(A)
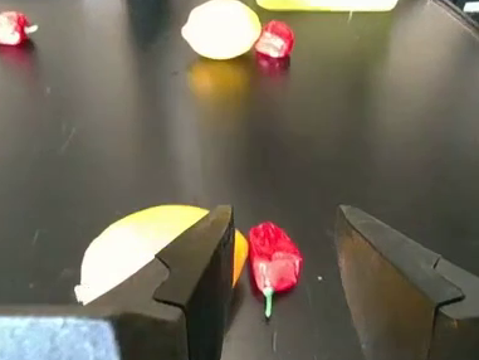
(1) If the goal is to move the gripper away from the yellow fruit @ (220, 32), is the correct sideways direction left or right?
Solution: right
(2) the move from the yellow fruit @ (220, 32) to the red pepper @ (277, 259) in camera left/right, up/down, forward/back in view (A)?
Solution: right: 0.041 metres / down: 0.164 metres / back: 0.153 metres
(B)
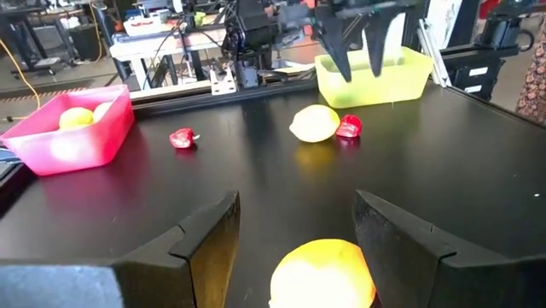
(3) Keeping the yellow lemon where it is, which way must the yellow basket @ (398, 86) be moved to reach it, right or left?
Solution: left
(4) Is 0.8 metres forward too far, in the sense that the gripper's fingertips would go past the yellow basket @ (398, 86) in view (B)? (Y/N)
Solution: Y
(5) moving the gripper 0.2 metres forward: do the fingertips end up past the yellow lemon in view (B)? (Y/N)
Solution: N
